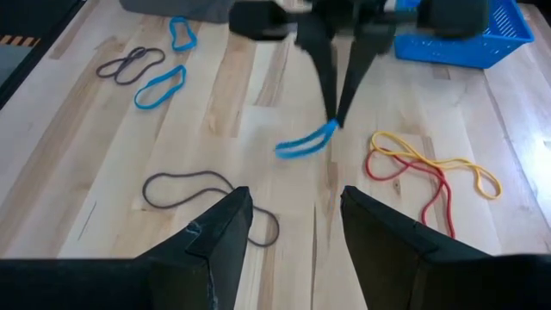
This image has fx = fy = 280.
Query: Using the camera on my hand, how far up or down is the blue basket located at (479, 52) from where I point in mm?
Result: up: 52 mm
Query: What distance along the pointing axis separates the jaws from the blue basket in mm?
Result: 277 mm
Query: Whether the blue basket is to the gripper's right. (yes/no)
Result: yes
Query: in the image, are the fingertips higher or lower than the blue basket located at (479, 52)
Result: lower
